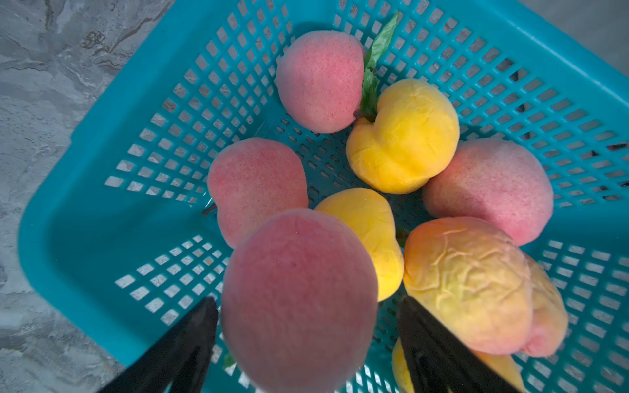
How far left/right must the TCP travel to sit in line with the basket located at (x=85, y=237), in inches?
The TCP must translate sideways to align with the basket located at (x=85, y=237), by 4.9 inches to the left.
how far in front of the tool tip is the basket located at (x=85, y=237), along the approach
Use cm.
Looking down the gripper's axis, the fingertips are behind the basket located at (x=85, y=237) by 3.5 centimeters.
